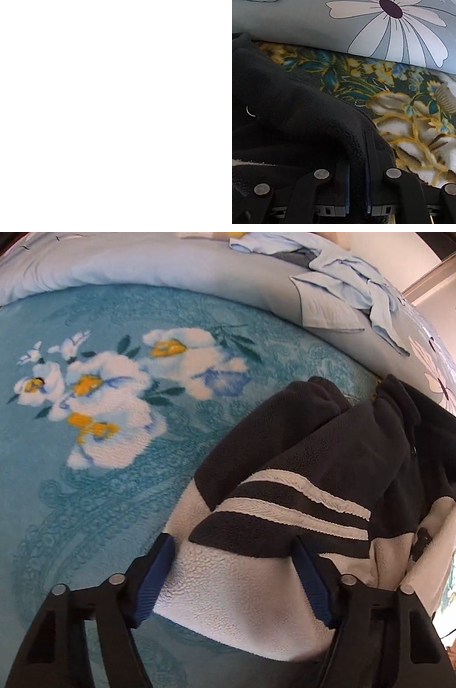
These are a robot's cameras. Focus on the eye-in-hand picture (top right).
**Question:** How far from the camera would you say the spot at 404,86 is?
**Answer:** 9.7 in

**Question:** How distant is the spot at 406,165 from the spot at 450,165?
**Answer:** 2.7 in

**Question:** Which object has the greater depth, the spot at 436,193 or the spot at 450,165?
**Answer:** the spot at 450,165

